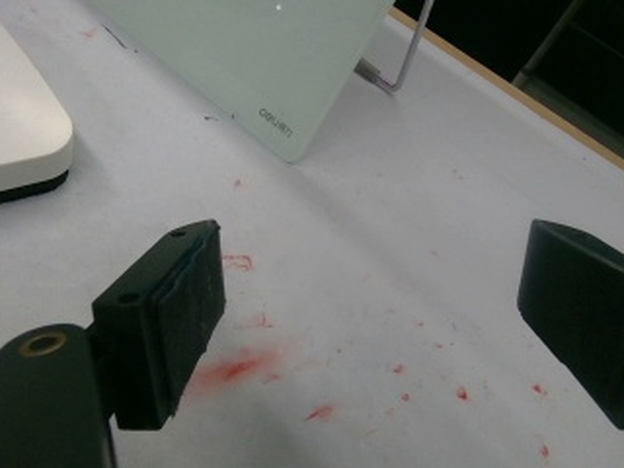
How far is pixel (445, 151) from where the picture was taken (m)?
From where the picture was taken, pixel (445, 151) is about 0.287m away.

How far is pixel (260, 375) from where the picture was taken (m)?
From where the picture was taken, pixel (260, 375) is about 0.145m away.

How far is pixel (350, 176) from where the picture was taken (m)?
From where the picture was taken, pixel (350, 176) is about 0.234m away.

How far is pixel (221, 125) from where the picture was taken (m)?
From where the picture was taken, pixel (221, 125) is about 0.226m away.

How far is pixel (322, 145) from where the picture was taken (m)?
From where the picture was taken, pixel (322, 145) is about 0.245m away.

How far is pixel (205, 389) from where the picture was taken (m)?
From where the picture was taken, pixel (205, 389) is about 0.136m away.

